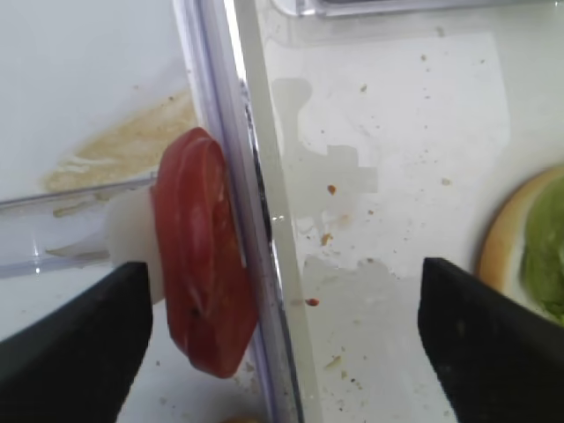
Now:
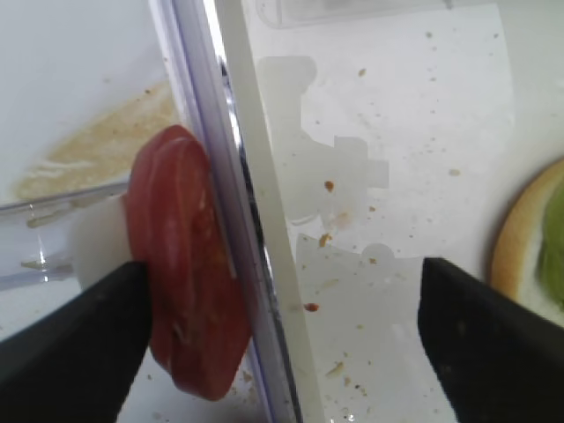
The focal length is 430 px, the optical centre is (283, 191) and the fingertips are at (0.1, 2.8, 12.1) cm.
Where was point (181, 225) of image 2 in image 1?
[206, 211]
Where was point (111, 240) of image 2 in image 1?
[140, 225]
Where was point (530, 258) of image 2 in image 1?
[514, 262]
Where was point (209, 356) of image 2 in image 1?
[222, 335]
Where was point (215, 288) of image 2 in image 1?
[229, 274]
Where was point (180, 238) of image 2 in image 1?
[203, 223]
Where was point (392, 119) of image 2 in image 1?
[390, 131]
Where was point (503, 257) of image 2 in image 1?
[490, 261]
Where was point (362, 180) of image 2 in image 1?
[362, 185]
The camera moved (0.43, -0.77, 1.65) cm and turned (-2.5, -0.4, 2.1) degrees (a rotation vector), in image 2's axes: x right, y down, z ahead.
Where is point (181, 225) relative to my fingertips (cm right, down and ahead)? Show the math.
In image 1: (206, 211)
Lens distortion: small
With the camera's turn undone = (206, 211) rotated by (2.5, 0.4, -2.1) degrees = (210, 195)
Shift in y = 195 - 225 = -30 px
Pixels from centre = 195 - 191 = 4 px
Depth = (focal length * move down - pixels from centre * move ahead) / shift = (430 * (-0.77) - 4 * 1.65) / (-30) = (-331.1 - 6.6) / (-30) = -337.7 / (-30) = 11.3 cm
Right of the camera = (x - centre x) * depth / focal length = (181 - 283) * 11.3 / 430 = -2.7 cm
Down from the camera = (y - centre y) * depth / focal length = (225 - 191) * 11.3 / 430 = 0.9 cm
From the fingertips = (right, down, depth) - fingertips = (-2.7, 0.9, 11.3) - (0.1, 2.8, 12.1) = (-2.8, -1.9, -0.8) cm
Between the fingers? no
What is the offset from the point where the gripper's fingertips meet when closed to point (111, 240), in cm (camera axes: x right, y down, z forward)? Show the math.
In image 1: (140, 225)
Lens distortion: small
With the camera's turn undone = (140, 225) rotated by (2.5, 0.4, -2.1) degrees = (145, 211)
Shift in x = 145 - 111 = 34 px
Pixels from centre = 145 - 283 = -138 px
Depth = (focal length * move right - pixels from centre * move ahead) / shift = (430 * 0.43 - (-138) * 1.65) / 34 = (184.9 - (-227.7)) / 34 = 412.6 / 34 = 12.1 cm
Right of the camera = (x - centre x) * depth / focal length = (111 - 283) * 12.1 / 430 = -4.8 cm
Down from the camera = (y - centre y) * depth / focal length = (240 - 191) * 12.1 / 430 = 1.4 cm
From the fingertips = (right, down, depth) - fingertips = (-4.8, 1.4, 12.1) - (0.1, 2.8, 12.1) = (-4.9, -1.4, 0.0) cm
Between the fingers? maybe
